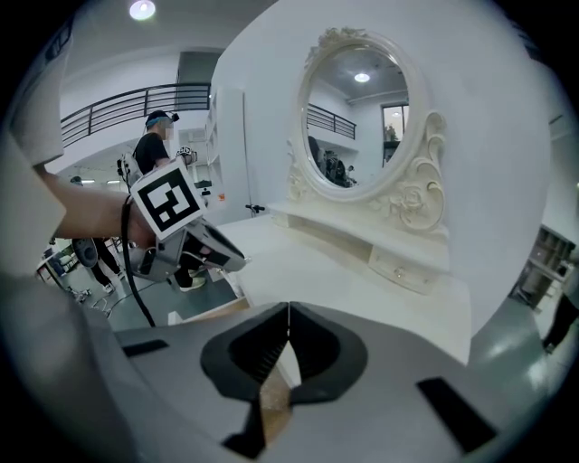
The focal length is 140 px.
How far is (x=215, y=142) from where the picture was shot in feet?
3.546

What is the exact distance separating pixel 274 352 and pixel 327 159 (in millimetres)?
629

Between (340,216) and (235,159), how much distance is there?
112.2 cm

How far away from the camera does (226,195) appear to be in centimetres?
117.5

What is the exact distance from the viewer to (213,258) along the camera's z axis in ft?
0.586

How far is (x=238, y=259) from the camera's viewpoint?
8.31 inches

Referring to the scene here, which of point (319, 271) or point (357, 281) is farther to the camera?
point (319, 271)

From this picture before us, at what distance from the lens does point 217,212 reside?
117.1 centimetres

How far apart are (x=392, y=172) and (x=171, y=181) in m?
0.459

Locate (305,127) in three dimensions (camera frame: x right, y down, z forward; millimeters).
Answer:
(66, -499, 552)

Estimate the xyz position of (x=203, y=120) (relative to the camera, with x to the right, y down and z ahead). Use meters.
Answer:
(-1.984, -2.533, 2.230)

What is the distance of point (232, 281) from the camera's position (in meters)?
0.400

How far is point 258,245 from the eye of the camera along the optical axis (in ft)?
1.622

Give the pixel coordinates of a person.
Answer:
[159, 136]

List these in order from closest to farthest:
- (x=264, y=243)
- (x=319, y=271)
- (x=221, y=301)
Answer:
(x=319, y=271) < (x=264, y=243) < (x=221, y=301)

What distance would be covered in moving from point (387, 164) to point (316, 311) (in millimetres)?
415

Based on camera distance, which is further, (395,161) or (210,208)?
(210,208)

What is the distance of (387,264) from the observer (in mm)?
283
